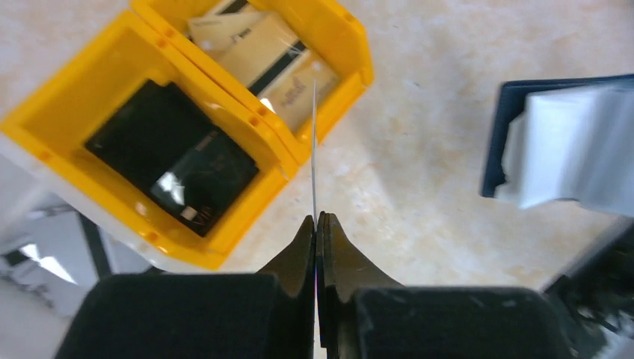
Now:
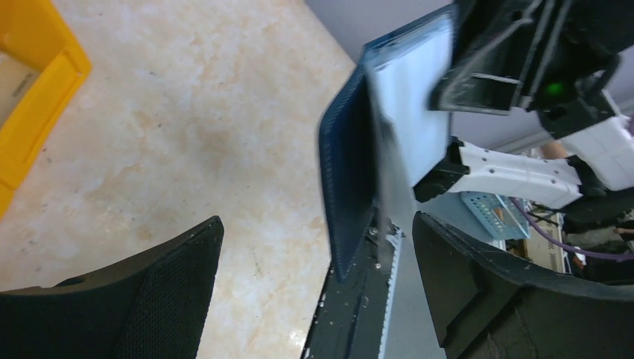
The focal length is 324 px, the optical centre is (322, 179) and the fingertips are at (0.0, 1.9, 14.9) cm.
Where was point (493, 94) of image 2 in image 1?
out of view
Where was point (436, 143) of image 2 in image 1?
out of view
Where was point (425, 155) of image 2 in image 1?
out of view
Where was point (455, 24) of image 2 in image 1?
out of view
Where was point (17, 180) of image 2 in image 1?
[303, 162]
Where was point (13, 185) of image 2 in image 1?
[299, 162]
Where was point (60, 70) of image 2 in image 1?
[352, 85]
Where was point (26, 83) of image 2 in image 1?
[329, 85]
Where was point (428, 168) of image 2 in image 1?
out of view
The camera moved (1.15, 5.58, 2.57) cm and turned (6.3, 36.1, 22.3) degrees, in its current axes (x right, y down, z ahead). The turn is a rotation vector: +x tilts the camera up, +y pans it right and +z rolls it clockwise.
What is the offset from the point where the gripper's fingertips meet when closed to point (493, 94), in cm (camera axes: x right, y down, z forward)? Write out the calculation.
In image 1: out of view, so can't triangulate
Estimated depth ≈ 23.2 cm
Right of the camera ≈ 12.4 cm
Down from the camera ≈ -6.1 cm
Offset = (right, down, depth) - fingertips = (12.4, -6.1, 23.2) - (0.0, 1.9, 14.9) = (12.4, -8.0, 8.3) cm
Between the fingers? no
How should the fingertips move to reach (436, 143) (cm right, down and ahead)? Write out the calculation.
In image 1: out of view, so can't triangulate
Estimated depth ≈ 22.3 cm
Right of the camera = (x - centre x) * depth / focal length = (436 - 322) * 22.3 / 324 = 7.8 cm
Down from the camera = (y - centre y) * depth / focal length = (143 - 179) * 22.3 / 324 = -2.5 cm
Offset = (right, down, depth) - fingertips = (7.8, -2.5, 22.3) - (0.0, 1.9, 14.9) = (7.8, -4.4, 7.4) cm
Between the fingers? no
